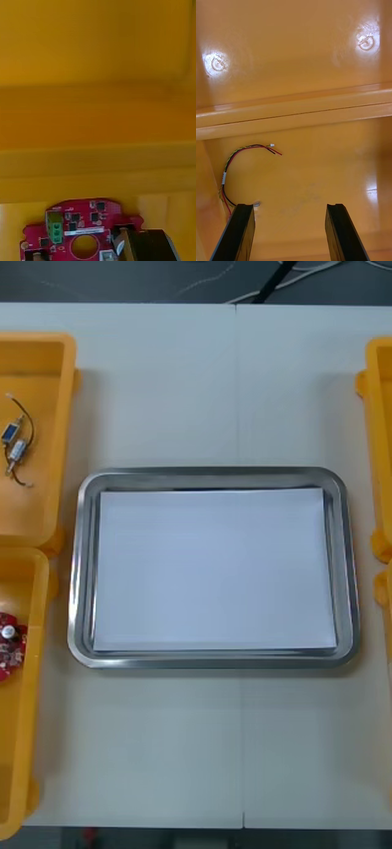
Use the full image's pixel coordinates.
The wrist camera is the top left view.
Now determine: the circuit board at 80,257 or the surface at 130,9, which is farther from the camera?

circuit board at 80,257

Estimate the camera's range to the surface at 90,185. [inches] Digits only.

7.9

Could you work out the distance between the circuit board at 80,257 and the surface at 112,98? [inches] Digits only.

5.1

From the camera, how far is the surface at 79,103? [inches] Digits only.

8.8

